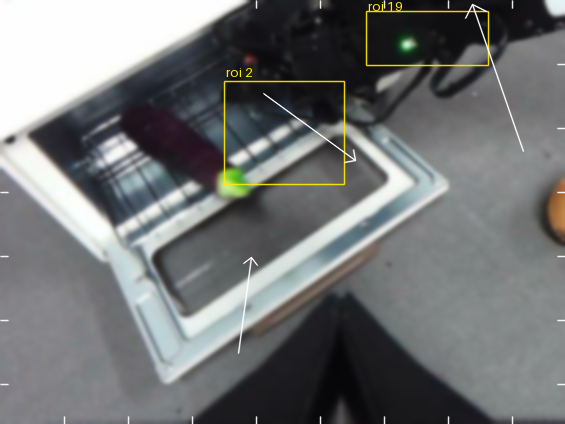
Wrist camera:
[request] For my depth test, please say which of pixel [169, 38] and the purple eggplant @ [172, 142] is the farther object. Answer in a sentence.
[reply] The more distant is the purple eggplant @ [172, 142].
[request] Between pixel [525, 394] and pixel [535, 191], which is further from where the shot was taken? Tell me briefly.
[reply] Pixel [535, 191], I'd say.
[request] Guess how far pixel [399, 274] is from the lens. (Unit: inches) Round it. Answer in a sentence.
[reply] The depth is 20 inches.
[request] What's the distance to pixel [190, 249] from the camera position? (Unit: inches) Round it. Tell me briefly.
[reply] About 23 inches.
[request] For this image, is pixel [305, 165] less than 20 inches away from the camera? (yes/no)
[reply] No
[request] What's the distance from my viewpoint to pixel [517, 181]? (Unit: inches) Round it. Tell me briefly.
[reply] Depth: 21 inches.
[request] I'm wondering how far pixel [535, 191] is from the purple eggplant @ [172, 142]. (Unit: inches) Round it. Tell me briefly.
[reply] 13 inches or so.
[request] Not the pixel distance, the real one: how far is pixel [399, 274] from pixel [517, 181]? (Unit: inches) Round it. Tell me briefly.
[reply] 6 inches or so.
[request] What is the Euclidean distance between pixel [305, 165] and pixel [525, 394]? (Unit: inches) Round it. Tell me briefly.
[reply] approx 12 inches
